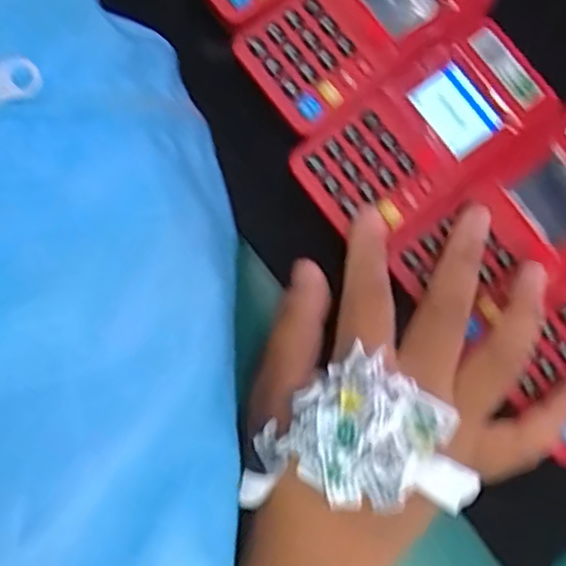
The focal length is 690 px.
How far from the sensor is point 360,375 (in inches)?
9.63

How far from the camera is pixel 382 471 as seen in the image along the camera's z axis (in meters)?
0.241

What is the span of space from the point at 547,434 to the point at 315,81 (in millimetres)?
186

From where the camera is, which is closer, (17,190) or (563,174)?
(17,190)

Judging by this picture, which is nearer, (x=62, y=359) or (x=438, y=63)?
(x=62, y=359)

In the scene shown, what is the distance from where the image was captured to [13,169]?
0.198 m

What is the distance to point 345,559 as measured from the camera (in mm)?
259

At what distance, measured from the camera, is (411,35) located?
31.5 centimetres

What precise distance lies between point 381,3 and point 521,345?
17.2cm

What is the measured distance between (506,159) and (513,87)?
0.035m

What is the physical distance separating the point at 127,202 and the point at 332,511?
13.3 cm

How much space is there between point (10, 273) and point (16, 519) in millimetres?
65

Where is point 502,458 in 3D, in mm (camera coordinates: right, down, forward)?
(89, 71, 282)

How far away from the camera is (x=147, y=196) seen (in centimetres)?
23.0

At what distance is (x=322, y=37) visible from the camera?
0.318 m

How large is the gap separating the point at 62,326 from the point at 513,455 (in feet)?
0.603

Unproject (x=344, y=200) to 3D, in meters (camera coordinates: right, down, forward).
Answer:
(0.028, -0.038, 0.311)

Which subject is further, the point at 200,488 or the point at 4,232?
the point at 200,488

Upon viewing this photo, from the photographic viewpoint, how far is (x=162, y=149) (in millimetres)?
237

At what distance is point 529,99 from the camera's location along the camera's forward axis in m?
0.308

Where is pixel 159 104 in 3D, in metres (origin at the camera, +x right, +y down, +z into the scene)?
(-0.044, -0.063, 0.243)

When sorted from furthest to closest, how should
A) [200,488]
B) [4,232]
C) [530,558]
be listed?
[530,558] > [200,488] > [4,232]

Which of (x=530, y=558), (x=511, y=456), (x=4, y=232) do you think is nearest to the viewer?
(x=4, y=232)
